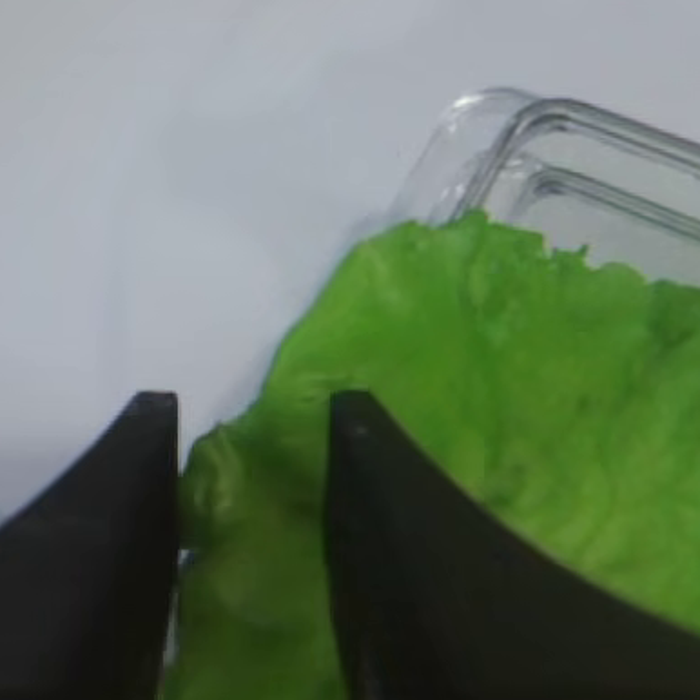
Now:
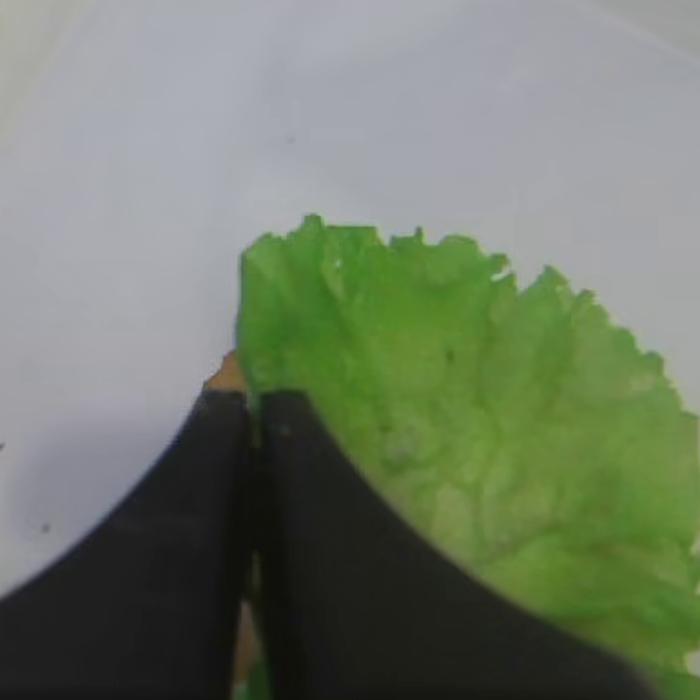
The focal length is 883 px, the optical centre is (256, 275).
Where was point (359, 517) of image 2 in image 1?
on the gripper
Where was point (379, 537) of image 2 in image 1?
on the gripper
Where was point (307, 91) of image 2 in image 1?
out of view
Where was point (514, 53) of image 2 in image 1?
out of view
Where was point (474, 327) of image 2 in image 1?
moved
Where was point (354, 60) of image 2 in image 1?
out of view
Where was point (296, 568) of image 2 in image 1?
on the gripper
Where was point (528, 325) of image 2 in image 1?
moved
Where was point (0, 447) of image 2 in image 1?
out of view
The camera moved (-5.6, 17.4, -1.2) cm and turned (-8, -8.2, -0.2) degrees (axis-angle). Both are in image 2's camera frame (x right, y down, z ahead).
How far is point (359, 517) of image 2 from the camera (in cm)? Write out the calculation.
In image 1: it moves with the camera, so can't triangulate
Estimated depth ≈ 8.4 cm
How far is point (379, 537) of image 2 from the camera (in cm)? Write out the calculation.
In image 1: it moves with the camera, so can't triangulate
Estimated depth ≈ 8.0 cm
